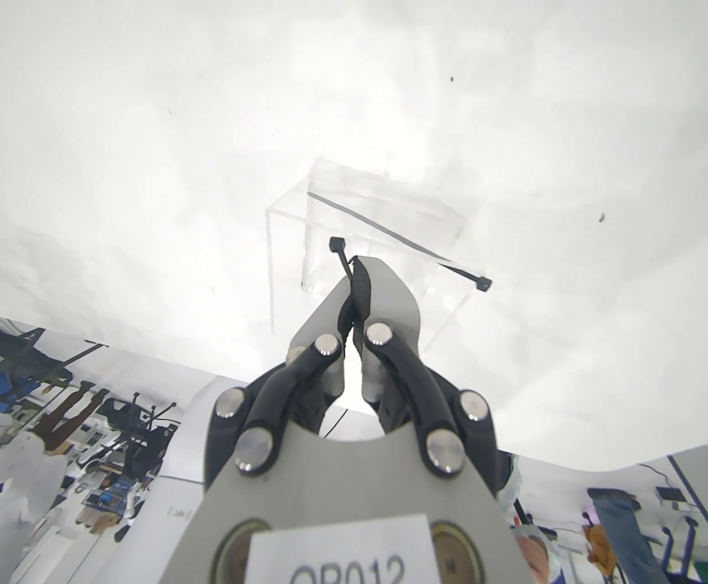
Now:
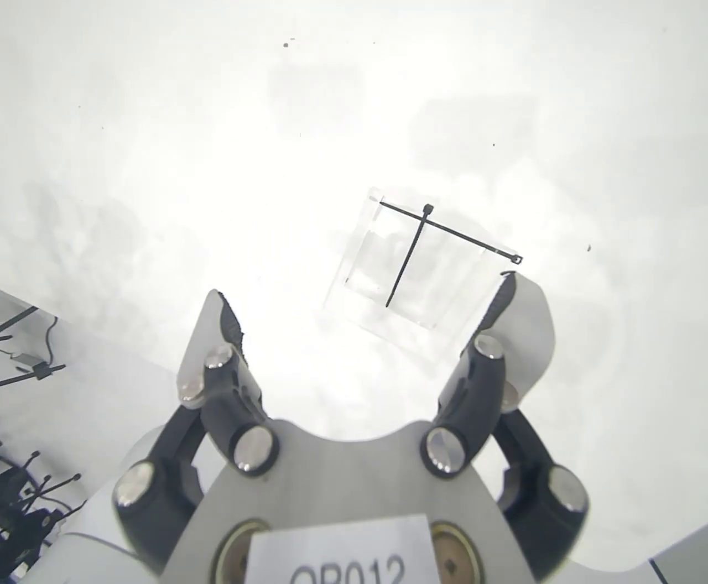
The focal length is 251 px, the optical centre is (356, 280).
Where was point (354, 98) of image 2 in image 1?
[213, 34]
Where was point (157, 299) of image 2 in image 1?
[133, 313]
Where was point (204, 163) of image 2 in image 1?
[83, 173]
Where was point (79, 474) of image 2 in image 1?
[175, 403]
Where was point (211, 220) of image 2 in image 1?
[132, 236]
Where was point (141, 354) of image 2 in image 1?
[149, 354]
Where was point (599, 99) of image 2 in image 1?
out of view
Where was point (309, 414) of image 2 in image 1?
hidden
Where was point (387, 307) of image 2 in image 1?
hidden
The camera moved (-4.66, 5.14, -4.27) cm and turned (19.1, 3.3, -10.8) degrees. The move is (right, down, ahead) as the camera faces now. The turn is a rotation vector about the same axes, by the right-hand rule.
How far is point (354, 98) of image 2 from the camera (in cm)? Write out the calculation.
In image 1: (213, 34)
Lens distortion: small
Without the rotation = (213, 34) rotated by (-19.1, -3.3, 10.8) degrees = (261, 140)
Disparity in x = 261 - 354 = -93 px
Pixels from centre = 261 - 356 = -95 px
Depth = (focal length * move right - pixels from centre * move ahead) / disparity = (251 * (-4.66) - (-95) * (-4.27)) / (-93) = (-1169.66 - 405.65) / (-93) = -1575.31 / (-93) = 16.9 cm
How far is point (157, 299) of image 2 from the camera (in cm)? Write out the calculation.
In image 1: (133, 313)
Lens distortion: too large to triangulate
Estimated depth ≈ 28.2 cm
